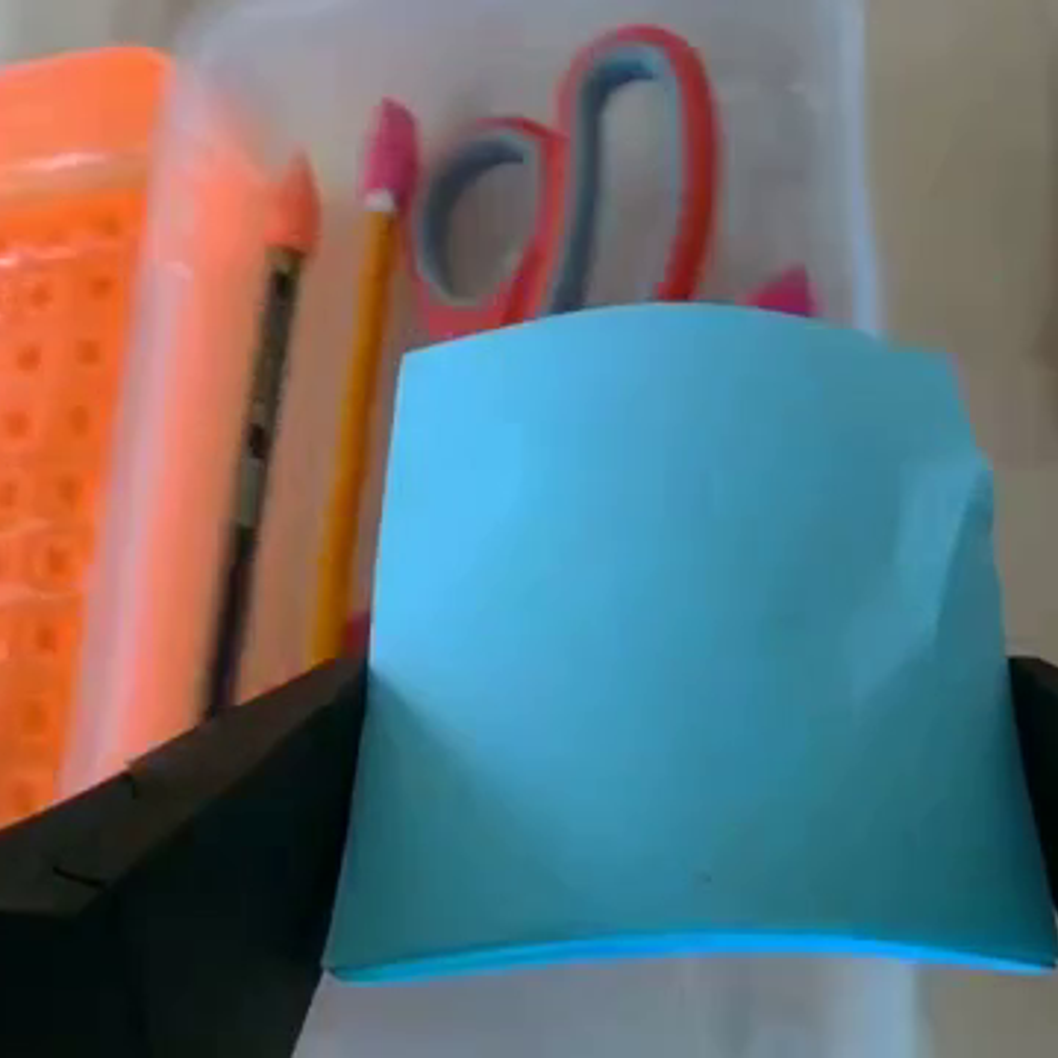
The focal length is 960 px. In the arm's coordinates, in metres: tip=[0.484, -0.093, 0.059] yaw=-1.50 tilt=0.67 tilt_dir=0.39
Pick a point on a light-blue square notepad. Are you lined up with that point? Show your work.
Light-blue square notepad: at (677, 630)
Where the gripper would land if it went straight down: (711, 704)
Gap right in the image ≈ 0.000 m
Gap up in the image ≈ 0.004 m
Image right, in the arm's axes = (cos(yaw), sin(yaw)) = (cos(-1.50), sin(-1.50)) = (0.071, -0.997)
Image up, in the arm's axes = (-sin(yaw), cos(yaw)) = (0.997, 0.071)
Move = gap right × image right + gap up × image up = 0.000 × (0.071, -0.997) + 0.004 × (0.997, 0.071) = (0.004, 0.000) m
New position = tip + move = (0.484, -0.093) + (0.004, 0.000) = (0.488, -0.093) m
Length of the move = √(0.004² + 0.000²) = 0.004 m
Lined up (within 0.02 m)? 0.004 < 0.02, so yes
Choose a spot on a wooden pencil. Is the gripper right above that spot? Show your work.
Wooden pencil: at (360, 386)
Where the gripper would land if it went straight down: (711, 704)
Gap right in the image ≈ -0.080 m
Gap up in the image ≈ 0.073 m
Image right, in the arm's axes = (cos(yaw), sin(yaw)) = (cos(-1.50), sin(-1.50)) = (0.071, -0.997)
Image up, in the arm's axes = (-sin(yaw), cos(yaw)) = (0.997, 0.071)
Move = gap right × image right + gap up × image up = -0.080 × (0.071, -0.997) + 0.073 × (0.997, 0.071) = (0.067, 0.085) m
New position = tip + move = (0.484, -0.093) + (0.067, 0.085) = (0.551, -0.008) m
Length of the move = √(0.067² + 0.085²) = 0.108 m
Lined up (within 0.02 m)? 0.108 ≥ 0.02, so no
